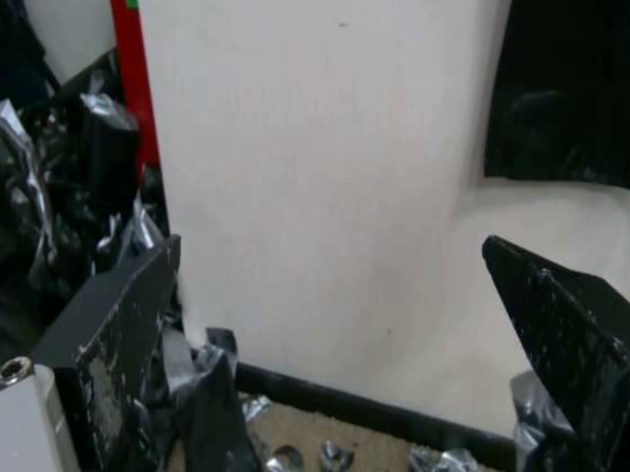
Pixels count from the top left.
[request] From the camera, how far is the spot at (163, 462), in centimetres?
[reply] 51.1 cm
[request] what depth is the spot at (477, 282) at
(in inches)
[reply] 19.3 in
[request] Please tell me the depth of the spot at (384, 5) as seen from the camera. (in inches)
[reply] 15.5 in
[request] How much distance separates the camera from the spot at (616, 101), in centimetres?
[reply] 35.7 cm
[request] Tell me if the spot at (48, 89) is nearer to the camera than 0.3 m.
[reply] no
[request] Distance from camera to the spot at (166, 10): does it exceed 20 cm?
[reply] yes
